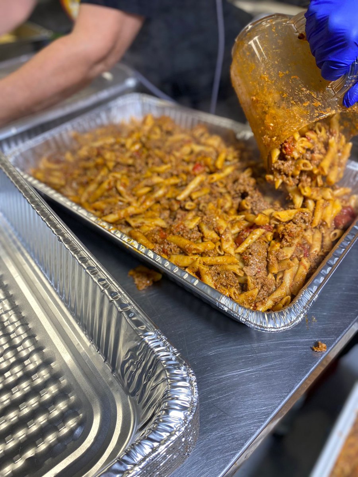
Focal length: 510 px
### Planning a pinch grasp on the sauce crumb on counter at (x=144, y=276): how wide is it? Use m.
0.045 m

